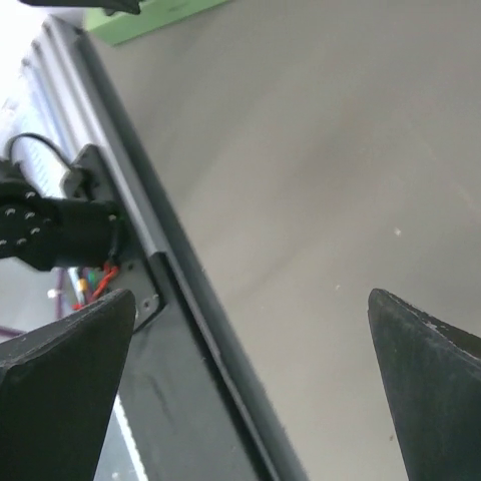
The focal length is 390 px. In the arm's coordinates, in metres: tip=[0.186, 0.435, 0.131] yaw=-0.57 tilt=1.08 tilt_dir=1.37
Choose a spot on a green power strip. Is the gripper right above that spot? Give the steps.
Green power strip: pixel (114, 29)
Where the gripper would land: (358, 291)
Offset right in the image ≈ -0.223 m
Offset up in the image ≈ 0.243 m
Image right, in the arm's axes = (cos(yaw), sin(yaw)) = (cos(-0.57), sin(-0.57)) = (0.842, -0.540)
Image up, in the arm's axes = (-sin(yaw), cos(yaw)) = (0.540, 0.842)
Move = offset right × image right + offset up × image up = -0.223 × (0.842, -0.540) + 0.243 × (0.540, 0.842) = (-0.057, 0.325) m
Goal = tip + move = (0.186, 0.435) + (-0.057, 0.325) = (0.129, 0.760) m
Distance to move = √((-0.057)² + 0.325²) = 0.330 m
Lined up (within 0.02 m)? 0.330 ≥ 0.02, so no
